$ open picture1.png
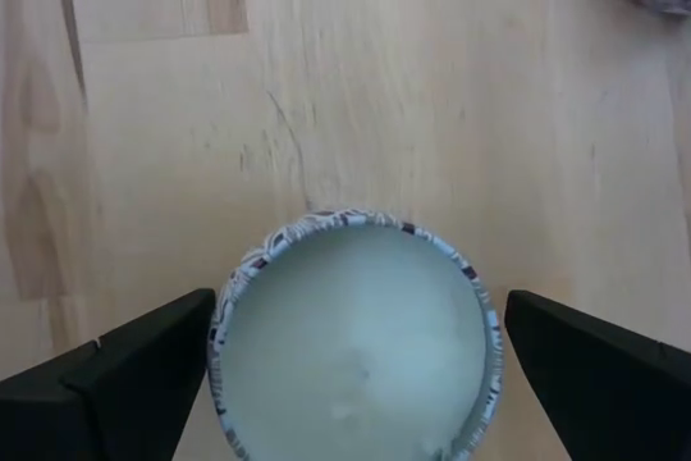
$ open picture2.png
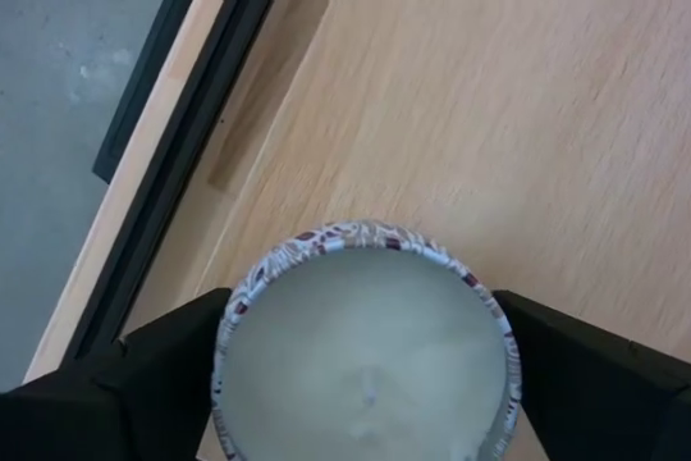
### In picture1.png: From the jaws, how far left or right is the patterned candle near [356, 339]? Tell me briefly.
About 0.2 centimeters to the left, I think.

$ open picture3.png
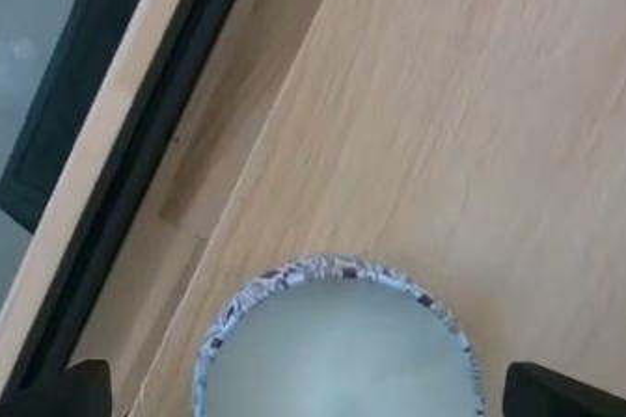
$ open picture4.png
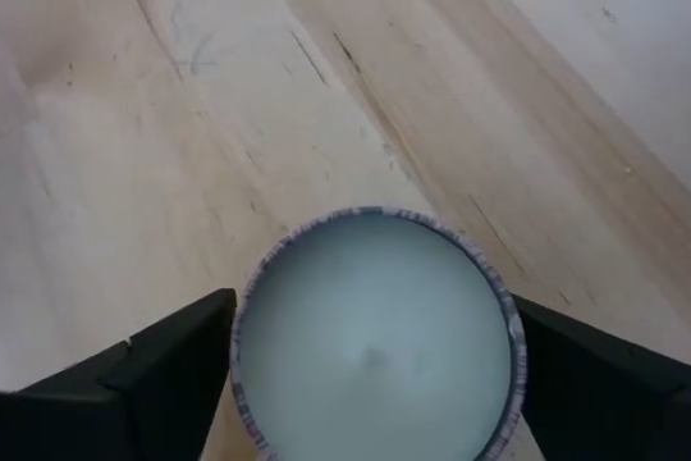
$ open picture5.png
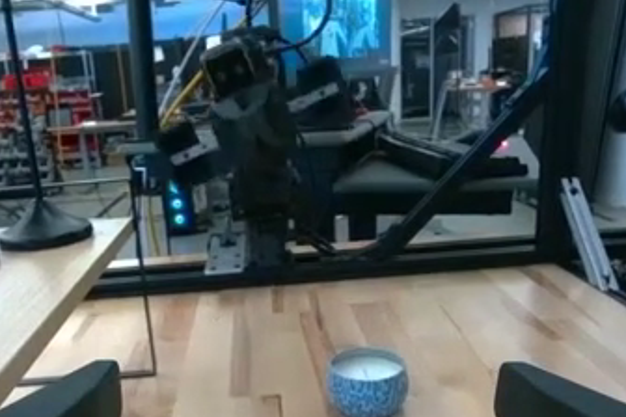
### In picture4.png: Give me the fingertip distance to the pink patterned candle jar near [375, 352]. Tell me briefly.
Something like 2.6 centimeters.

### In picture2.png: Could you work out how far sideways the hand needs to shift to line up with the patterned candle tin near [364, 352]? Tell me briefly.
It's 0.3 centimeters to the left.

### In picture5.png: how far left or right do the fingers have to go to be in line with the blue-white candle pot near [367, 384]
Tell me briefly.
Should be 7.3 centimeters to the right.

